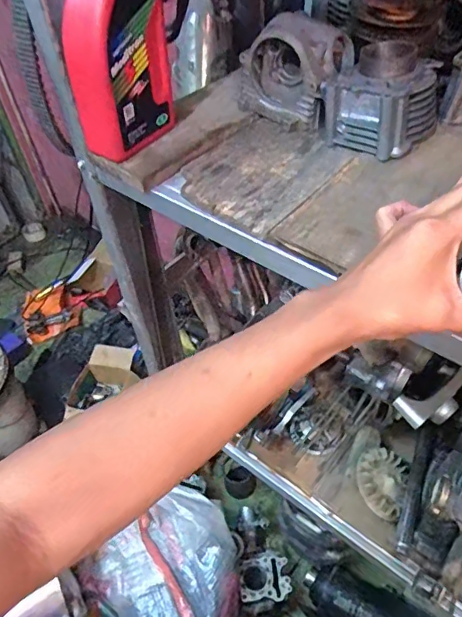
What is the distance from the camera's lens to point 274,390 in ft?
1.12

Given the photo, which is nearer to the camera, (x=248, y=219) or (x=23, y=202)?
(x=248, y=219)

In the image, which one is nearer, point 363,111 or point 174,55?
point 363,111

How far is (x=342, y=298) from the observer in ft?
1.15

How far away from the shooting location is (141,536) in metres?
1.17

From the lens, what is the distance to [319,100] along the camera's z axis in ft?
1.94

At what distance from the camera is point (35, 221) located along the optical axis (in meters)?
2.11

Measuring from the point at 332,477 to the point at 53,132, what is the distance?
72.5 centimetres

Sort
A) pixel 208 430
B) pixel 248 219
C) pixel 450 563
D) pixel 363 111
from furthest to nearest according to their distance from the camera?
pixel 450 563
pixel 363 111
pixel 248 219
pixel 208 430

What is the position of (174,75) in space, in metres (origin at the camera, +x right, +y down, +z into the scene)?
(-0.096, -0.399, 0.854)

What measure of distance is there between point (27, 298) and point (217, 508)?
1.09 meters

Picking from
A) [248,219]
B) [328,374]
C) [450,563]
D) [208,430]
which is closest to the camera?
[208,430]

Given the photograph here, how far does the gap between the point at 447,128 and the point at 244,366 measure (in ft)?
1.54

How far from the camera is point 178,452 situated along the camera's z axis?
31.7 cm

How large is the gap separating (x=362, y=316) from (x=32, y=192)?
77.34 inches

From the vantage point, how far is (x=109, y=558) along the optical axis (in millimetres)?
1143

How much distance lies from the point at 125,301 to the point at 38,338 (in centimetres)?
104.6

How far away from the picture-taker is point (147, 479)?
31.1 cm

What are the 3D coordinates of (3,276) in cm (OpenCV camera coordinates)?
(-87.9, -12.3, 192.2)

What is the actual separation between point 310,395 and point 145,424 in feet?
2.39

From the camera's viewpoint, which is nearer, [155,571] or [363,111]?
[363,111]

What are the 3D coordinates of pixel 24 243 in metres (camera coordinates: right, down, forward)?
(-0.867, -0.274, 2.094)

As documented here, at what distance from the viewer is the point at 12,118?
5.851 ft
